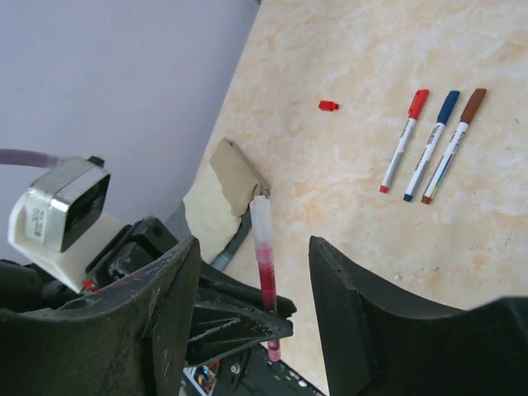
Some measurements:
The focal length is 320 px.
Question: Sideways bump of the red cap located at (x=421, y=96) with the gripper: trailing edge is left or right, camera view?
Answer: Left

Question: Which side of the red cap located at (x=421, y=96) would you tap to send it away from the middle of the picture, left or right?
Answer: Left

